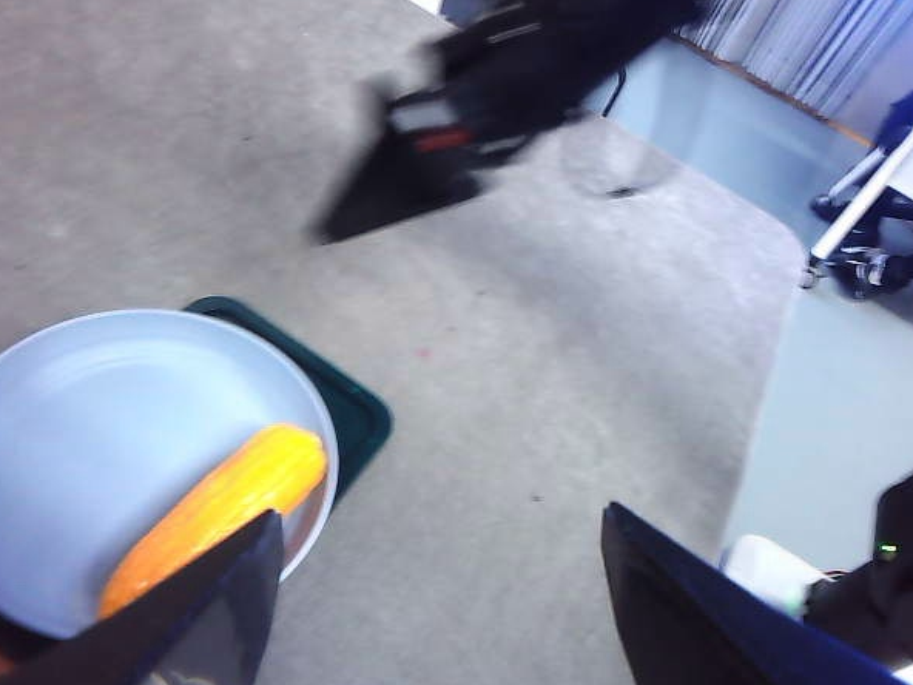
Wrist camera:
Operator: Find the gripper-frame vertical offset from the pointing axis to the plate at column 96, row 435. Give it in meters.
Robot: 0.116 meters down.
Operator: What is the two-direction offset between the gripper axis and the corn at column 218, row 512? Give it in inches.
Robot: 4.6 inches to the left, 5.1 inches down.
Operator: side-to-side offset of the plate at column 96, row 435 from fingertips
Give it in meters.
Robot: 0.205 meters to the left.
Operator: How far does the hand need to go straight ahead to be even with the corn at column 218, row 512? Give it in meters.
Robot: Approx. 0.206 meters.
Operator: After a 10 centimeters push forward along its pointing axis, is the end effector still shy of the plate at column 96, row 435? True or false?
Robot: True.
